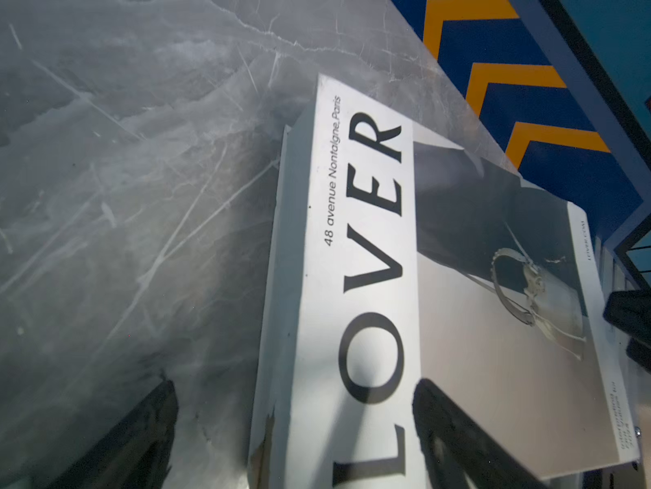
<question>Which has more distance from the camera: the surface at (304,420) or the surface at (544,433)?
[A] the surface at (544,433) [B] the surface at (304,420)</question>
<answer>[A]</answer>
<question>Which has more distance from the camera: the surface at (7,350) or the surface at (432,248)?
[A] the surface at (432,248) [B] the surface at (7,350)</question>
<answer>[A]</answer>
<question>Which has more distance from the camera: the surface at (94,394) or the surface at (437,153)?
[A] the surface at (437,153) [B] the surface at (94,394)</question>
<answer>[A]</answer>
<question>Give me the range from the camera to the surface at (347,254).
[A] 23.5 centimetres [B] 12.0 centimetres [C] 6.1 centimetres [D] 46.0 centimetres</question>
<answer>[B]</answer>
